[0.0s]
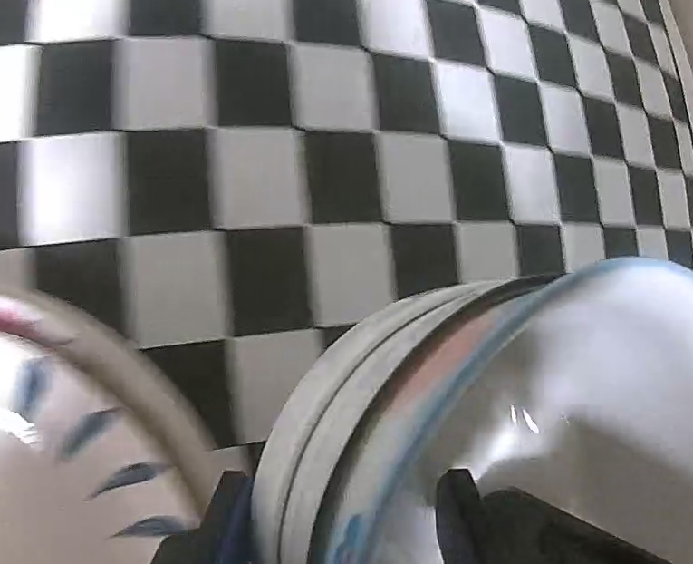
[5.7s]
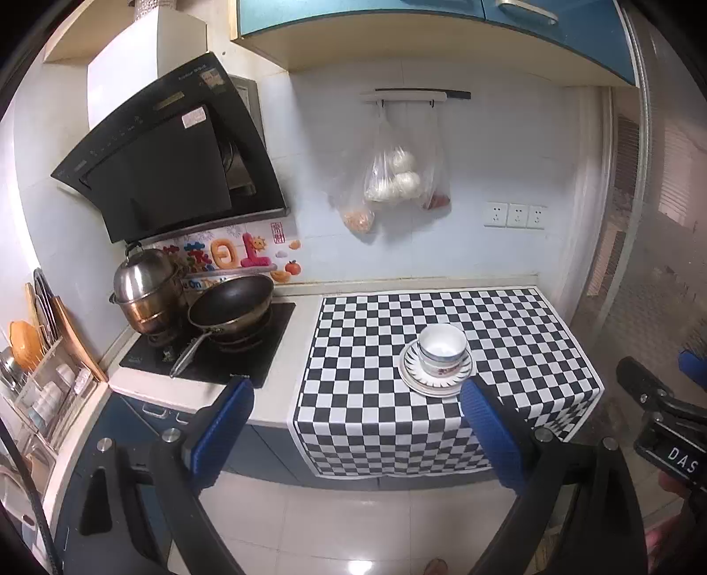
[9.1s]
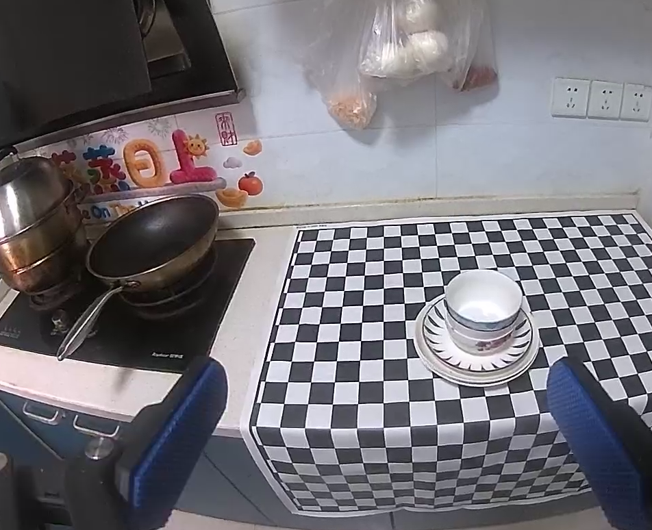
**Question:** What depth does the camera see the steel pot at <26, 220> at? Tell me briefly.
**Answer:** Depth: 77.6 cm.

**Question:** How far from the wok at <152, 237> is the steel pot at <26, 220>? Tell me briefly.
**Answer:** The distance is about 31.9 cm.

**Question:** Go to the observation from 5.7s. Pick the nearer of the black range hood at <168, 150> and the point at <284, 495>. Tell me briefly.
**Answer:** The black range hood at <168, 150> is in front.

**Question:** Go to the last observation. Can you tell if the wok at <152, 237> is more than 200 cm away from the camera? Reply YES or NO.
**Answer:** NO

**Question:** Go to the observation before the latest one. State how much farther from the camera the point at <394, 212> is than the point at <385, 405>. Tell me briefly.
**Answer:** It's 24.5 cm farther away.

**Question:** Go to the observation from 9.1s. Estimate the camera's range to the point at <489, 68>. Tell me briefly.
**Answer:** Its depth is about 71.4 cm.

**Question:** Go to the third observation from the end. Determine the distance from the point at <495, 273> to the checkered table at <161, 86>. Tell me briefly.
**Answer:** About 18.2 cm apart.

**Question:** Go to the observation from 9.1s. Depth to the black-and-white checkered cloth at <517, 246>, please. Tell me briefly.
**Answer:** Its depth is about 83.9 cm.

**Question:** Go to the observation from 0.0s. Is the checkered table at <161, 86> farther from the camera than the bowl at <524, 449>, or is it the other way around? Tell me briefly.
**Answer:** The more distant is the checkered table.

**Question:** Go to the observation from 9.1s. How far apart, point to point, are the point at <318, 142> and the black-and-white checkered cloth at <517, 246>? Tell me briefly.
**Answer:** Best guess: 49.7 cm.

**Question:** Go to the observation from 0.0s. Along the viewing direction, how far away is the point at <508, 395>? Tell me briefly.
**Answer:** It's about 14.5 cm away.

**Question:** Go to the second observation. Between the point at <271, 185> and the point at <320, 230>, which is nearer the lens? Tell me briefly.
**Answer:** The point at <271, 185> is nearer the lens.

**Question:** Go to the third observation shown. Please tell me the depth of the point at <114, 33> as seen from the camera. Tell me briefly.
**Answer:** Maybe 57.1 cm.

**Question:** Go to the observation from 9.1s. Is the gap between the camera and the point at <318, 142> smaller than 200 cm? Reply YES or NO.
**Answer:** YES

